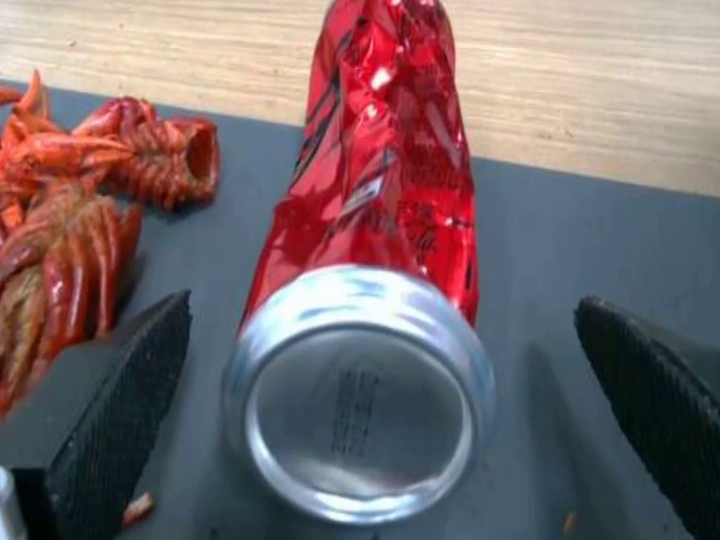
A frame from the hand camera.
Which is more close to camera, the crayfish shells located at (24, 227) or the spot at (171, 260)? the crayfish shells located at (24, 227)
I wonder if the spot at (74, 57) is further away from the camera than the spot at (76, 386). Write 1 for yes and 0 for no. 1
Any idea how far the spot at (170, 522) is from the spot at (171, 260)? 8.0 cm
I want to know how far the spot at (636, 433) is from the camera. 10.0 cm
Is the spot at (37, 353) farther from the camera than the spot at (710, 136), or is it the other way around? the spot at (710, 136)
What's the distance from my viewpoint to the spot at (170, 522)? 11.9 cm
